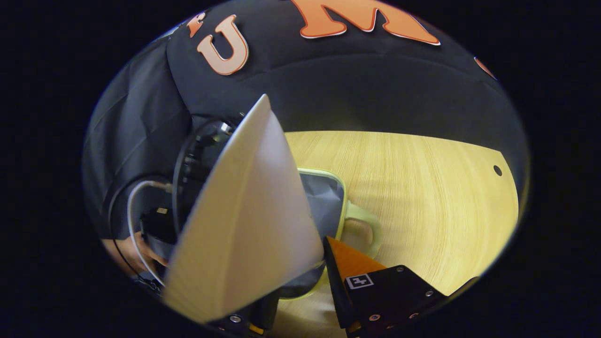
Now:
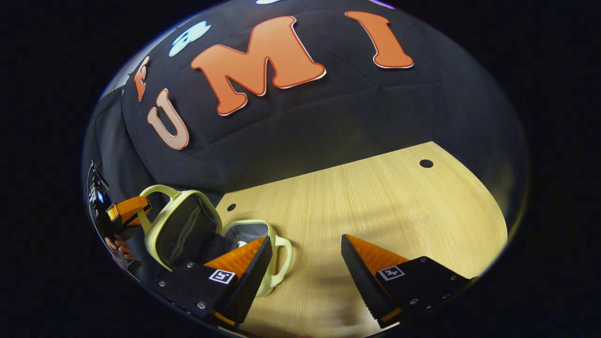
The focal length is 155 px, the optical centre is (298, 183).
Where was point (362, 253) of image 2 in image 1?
on the gripper
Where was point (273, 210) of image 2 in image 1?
[339, 161]
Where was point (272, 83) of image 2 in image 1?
[382, 26]
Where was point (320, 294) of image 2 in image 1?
hidden
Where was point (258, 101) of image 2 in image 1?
[360, 35]
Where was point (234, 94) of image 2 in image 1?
[330, 21]
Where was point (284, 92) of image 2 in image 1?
[395, 38]
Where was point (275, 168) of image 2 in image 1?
[351, 113]
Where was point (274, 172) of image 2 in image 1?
[348, 117]
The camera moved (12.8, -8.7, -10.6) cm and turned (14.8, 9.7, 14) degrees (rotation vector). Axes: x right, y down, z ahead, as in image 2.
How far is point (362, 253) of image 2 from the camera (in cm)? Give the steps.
Match in image 1: it moves with the camera, so can't triangulate
Depth by eye ≈ 10.6 cm
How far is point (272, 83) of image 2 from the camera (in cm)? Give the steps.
Match in image 1: (382, 26)
Lens distortion: too large to triangulate
Depth by eye ≈ 34.2 cm
